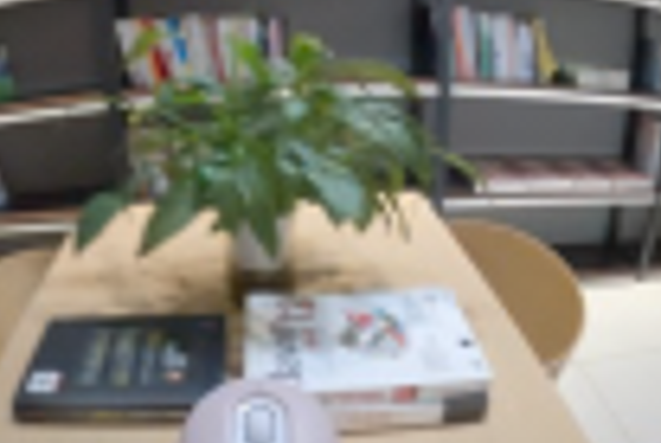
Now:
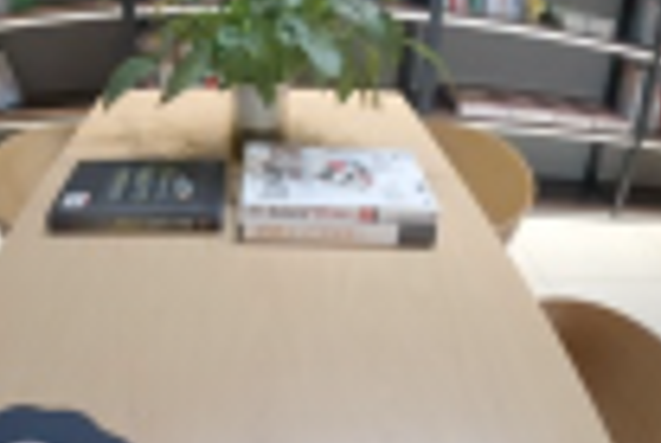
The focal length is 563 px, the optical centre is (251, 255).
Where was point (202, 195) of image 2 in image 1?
[196, 374]
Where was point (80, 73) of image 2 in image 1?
[67, 171]
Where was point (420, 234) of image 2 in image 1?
[469, 407]
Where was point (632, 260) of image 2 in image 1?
out of view
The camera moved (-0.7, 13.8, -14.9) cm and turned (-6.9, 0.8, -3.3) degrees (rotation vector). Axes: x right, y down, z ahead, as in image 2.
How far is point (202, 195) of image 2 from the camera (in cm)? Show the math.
In image 1: (196, 374)
Lens distortion: small
Corrected for the turn = (196, 374) rotated by (6.9, -0.8, 3.3) degrees = (184, 301)
Shift in y = 301 - 195 = 106 px
Pixels from centre = 301 - 255 = 46 px
Depth = (focal length * move down - pixels from centre * move ahead) / shift = (563 * 13.8 - 46 * (-14.9)) / 106 = (7769.4 - (-685.4)) / 106 = 8454.8 / 106 = 79.8 cm
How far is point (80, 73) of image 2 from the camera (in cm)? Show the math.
In image 1: (67, 171)
Lens distortion: too large to triangulate
Depth ~ 230.9 cm
